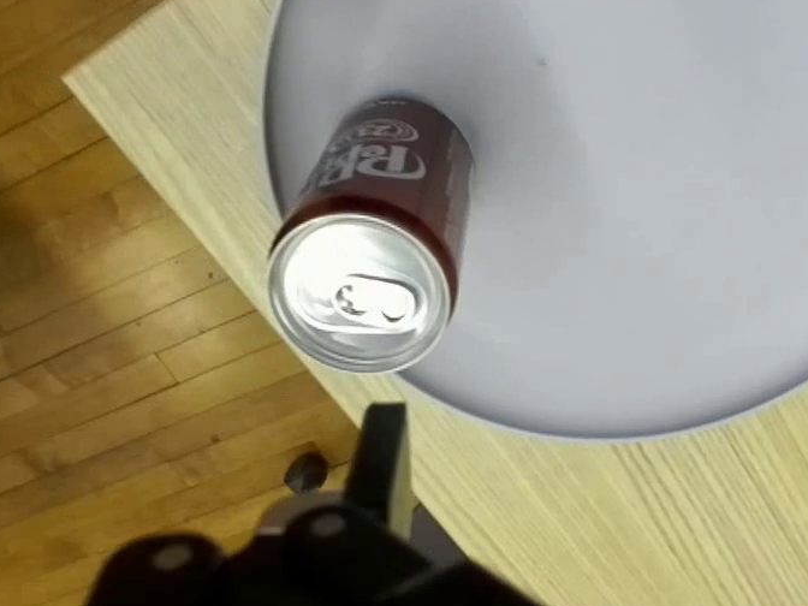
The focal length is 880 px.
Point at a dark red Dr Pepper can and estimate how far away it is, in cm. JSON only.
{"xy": [370, 236], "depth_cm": 24.5}
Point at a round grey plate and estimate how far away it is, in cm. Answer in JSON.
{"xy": [724, 152], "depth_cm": 33.6}
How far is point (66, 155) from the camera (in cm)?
112.3
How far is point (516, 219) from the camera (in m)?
0.353
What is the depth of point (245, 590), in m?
0.106
